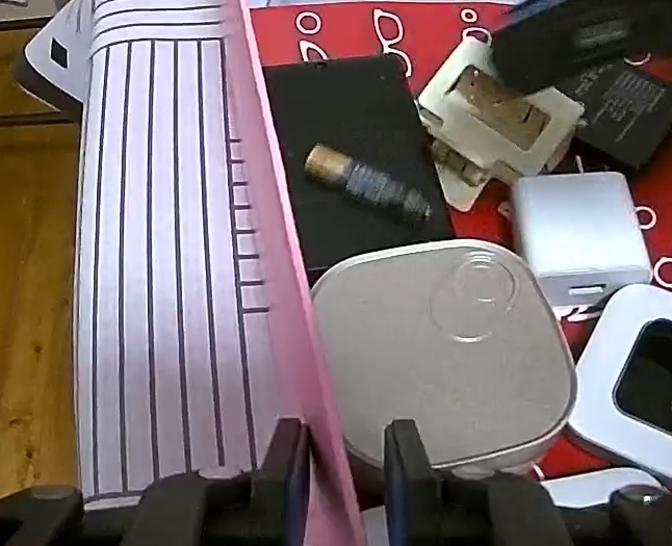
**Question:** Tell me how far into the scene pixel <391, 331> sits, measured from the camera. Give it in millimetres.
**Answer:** 222 millimetres

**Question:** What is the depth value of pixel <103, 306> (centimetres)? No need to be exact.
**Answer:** 26 centimetres

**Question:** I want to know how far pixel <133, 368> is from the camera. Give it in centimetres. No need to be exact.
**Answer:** 25 centimetres

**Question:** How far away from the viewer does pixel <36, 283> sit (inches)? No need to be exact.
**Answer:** 41 inches

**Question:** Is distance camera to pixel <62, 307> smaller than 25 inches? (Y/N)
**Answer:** N

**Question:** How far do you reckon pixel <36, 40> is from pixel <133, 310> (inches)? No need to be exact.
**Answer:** 10 inches

